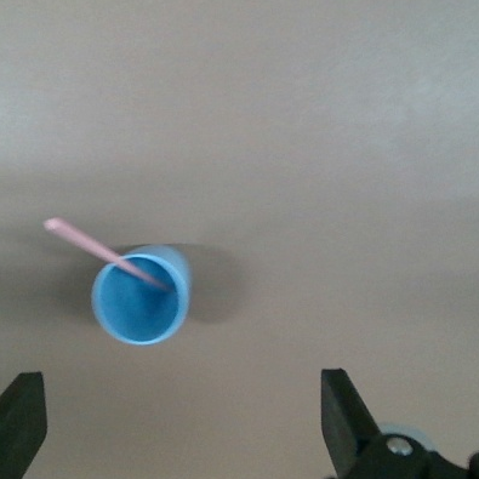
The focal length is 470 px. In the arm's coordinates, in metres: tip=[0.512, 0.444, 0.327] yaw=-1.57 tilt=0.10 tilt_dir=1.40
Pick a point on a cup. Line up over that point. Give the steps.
Cup: at (142, 294)
Going straight down, the gripper lands at: (232, 230)
Error right in the picture: about -0.095 m
Error up in the picture: about -0.066 m
Picture right, in the arm's axes = (cos(yaw), sin(yaw)) = (cos(-1.57), sin(-1.57)) = (0.001, -1.000)
Picture up, in the arm's axes = (-sin(yaw), cos(yaw)) = (1.000, 0.001)
Move = error right * picture right + error up * picture up = -0.095 * (0.001, -1.000) + (-0.066) * (1.000, 0.001) = (-0.066, 0.095) m
Goal = tip + move = (0.512, 0.444) + (-0.066, 0.095) = (0.446, 0.539) m
Distance to move = sqrt((-0.066)^2 + 0.095^2) = 0.116 m
Lined up before moving (within 0.02 m)? 0.116 >= 0.02, so no
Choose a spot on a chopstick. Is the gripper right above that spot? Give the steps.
Chopstick: at (103, 251)
Going straight down, the gripper lands at: (232, 230)
Error right in the picture: about -0.098 m
Error up in the picture: about 0.001 m
Picture right, in the arm's axes = (cos(yaw), sin(yaw)) = (cos(-1.57), sin(-1.57)) = (0.001, -1.000)
Picture up, in the arm's axes = (-sin(yaw), cos(yaw)) = (1.000, 0.001)
Move = error right * picture right + error up * picture up = -0.098 * (0.001, -1.000) + 0.001 * (1.000, 0.001) = (0.001, 0.098) m
Goal = tip + move = (0.512, 0.444) + (0.001, 0.098) = (0.513, 0.542) m
Distance to move = sqrt(0.001^2 + 0.098^2) = 0.098 m
Lined up (within 0.02 m)? 0.098 >= 0.02, so no
